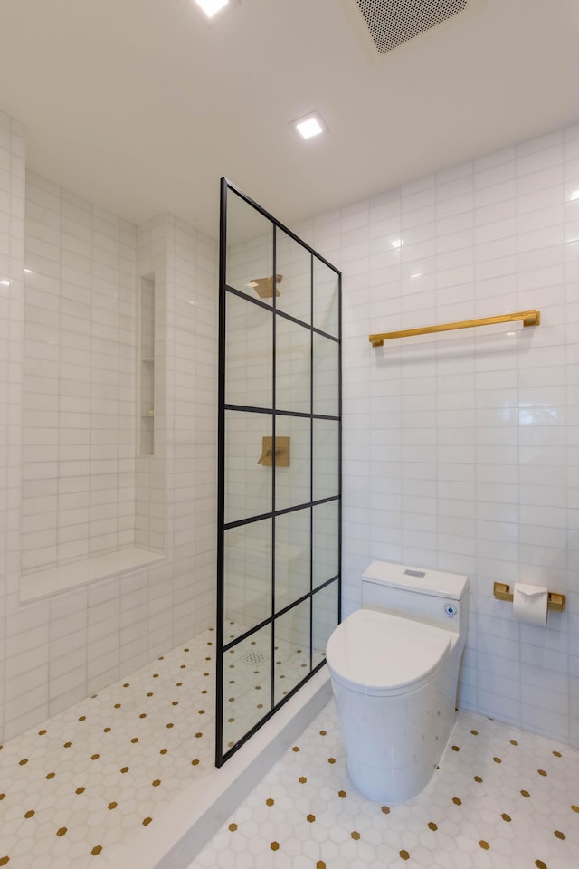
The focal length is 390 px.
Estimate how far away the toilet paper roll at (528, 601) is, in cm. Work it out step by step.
Endpoints: (530, 584), (530, 624)
True size ≈ 16.1 cm
Size in pixels = 624 - 584 = 40 px
Depth = focal length · true size / size in pixels = 390 · 16.1 / 40 = 157.0 cm
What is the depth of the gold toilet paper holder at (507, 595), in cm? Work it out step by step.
Endpoints: (492, 590), (566, 604)
True size ≈ 30.8 cm
Size in pixels = √((566 - 492)² + (604 - 590)²) = 75 px
Depth = focal length · true size / size in pixels = 390 · 30.8 / 75 = 160.2 cm
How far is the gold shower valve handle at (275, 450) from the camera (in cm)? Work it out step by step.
Endpoints: (257, 460), (290, 460)
True size ≈ 14.1 cm
Size in pixels = 290 - 257 = 33 px
Depth = focal length · true size / size in pixels = 390 · 14.1 / 33 = 166.6 cm
